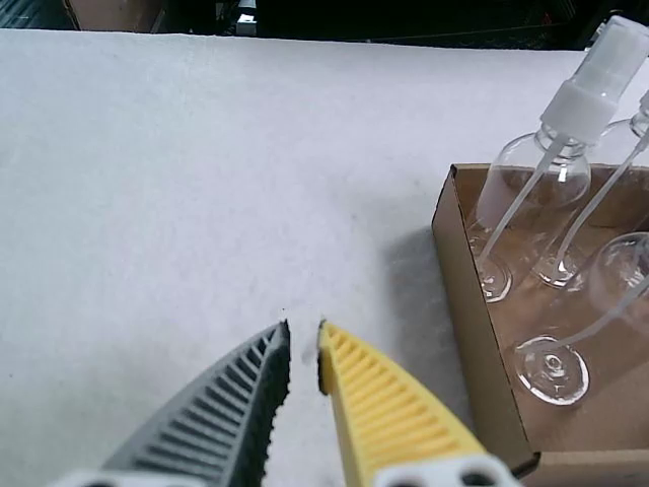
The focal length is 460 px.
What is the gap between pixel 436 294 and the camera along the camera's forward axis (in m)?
0.27

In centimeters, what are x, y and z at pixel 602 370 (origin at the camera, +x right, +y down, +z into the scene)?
(14.9, 6.7, 24.5)

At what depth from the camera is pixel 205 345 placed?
0.800 feet

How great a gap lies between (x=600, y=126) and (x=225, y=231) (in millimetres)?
207

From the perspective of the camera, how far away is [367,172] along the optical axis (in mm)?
328

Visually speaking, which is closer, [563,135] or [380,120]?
[563,135]

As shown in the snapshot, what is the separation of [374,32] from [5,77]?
43.2 cm

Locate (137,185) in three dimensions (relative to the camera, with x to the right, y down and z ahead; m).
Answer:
(-0.126, -0.040, 0.310)

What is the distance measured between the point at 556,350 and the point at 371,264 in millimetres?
112

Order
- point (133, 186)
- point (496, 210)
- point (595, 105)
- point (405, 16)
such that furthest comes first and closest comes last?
point (405, 16), point (133, 186), point (496, 210), point (595, 105)

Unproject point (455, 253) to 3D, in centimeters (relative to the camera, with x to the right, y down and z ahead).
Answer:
(7.3, 0.5, 25.1)

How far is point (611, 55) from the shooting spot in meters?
0.17

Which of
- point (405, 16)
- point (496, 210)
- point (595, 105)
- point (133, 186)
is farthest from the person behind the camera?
point (405, 16)

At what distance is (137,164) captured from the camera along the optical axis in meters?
0.32

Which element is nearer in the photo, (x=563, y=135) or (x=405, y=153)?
(x=563, y=135)

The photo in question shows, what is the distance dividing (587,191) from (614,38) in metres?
0.07

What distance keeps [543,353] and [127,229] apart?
10.00 inches

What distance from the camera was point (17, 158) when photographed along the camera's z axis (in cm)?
31.9

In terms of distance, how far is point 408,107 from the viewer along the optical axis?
0.37 m

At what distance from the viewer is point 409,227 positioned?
29.9 centimetres

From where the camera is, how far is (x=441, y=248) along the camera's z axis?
10.92 inches

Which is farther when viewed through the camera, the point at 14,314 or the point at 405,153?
the point at 405,153

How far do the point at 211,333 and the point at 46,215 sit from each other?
5.47 inches
